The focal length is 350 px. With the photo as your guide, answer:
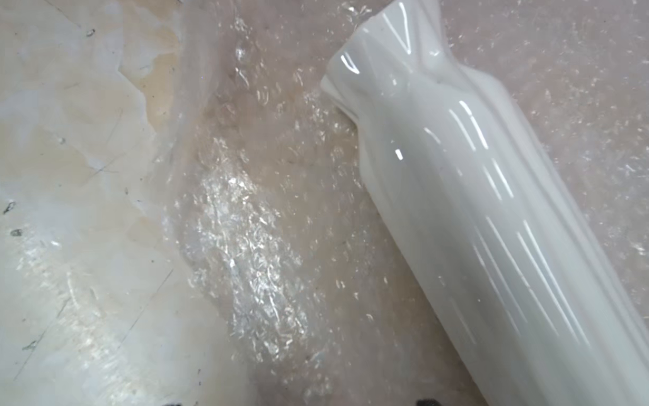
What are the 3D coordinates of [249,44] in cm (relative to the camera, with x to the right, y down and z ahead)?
(-3.7, -7.1, 17.4)

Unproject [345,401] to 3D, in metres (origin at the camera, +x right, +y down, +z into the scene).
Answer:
(0.008, 0.080, 0.148)

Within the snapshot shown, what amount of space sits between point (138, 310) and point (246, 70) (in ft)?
0.367

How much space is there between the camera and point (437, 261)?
0.135m

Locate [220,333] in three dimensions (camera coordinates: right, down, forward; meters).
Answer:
(-0.044, 0.051, 0.141)

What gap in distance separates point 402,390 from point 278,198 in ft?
0.319

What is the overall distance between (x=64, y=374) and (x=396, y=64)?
0.164 metres

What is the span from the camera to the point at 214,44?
170 millimetres

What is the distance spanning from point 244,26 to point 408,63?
89mm

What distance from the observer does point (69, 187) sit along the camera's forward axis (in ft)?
0.459

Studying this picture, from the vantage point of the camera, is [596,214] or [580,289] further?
[596,214]

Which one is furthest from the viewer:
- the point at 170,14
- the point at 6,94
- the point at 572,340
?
the point at 170,14

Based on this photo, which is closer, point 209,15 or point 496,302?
point 496,302

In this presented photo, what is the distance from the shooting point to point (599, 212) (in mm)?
203

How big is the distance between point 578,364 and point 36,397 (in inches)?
7.53

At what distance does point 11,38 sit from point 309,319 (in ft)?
0.567

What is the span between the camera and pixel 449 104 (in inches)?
5.00

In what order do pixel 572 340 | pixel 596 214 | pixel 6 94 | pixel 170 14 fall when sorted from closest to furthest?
pixel 572 340
pixel 6 94
pixel 170 14
pixel 596 214

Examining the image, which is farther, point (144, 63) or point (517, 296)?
point (144, 63)

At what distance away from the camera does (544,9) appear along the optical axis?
8.90 inches

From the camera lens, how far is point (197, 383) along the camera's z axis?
135 millimetres

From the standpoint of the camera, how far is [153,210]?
14.6cm

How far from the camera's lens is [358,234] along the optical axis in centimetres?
16.7
